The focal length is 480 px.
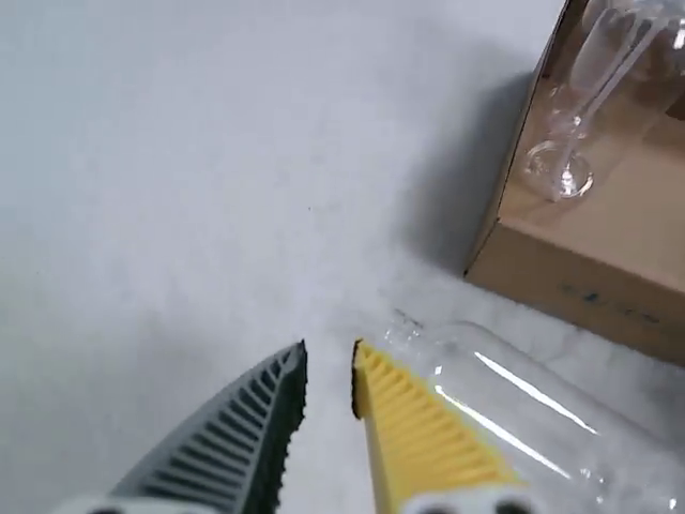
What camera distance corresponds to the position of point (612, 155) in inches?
9.90

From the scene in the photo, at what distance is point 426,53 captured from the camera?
0.962ft

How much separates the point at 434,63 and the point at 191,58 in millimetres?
143

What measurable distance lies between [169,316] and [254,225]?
2.30 inches

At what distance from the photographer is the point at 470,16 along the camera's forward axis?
1.011 feet

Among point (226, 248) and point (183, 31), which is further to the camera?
point (183, 31)

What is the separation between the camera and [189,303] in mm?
220

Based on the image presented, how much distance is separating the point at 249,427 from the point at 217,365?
121 mm

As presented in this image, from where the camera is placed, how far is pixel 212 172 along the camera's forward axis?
25.1 centimetres

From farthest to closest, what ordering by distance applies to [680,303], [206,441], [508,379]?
[508,379], [680,303], [206,441]

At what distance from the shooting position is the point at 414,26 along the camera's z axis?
0.302m

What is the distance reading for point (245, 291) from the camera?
22.4 centimetres

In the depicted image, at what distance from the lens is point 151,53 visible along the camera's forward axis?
285 mm

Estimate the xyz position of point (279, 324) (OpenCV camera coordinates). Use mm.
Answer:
(-28, 30, 218)

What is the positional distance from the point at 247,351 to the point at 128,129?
0.141 metres

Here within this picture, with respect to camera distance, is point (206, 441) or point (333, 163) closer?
point (206, 441)

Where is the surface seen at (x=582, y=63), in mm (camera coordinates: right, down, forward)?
(109, -88, 220)

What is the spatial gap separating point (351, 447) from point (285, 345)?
5.1 centimetres

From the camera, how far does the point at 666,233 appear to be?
0.243m

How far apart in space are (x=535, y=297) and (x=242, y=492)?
173mm

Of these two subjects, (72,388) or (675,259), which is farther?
(675,259)

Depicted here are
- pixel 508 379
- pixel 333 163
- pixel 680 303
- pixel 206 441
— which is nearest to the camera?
pixel 206 441

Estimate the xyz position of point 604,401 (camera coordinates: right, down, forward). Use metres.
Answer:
(0.113, 0.061, 0.209)
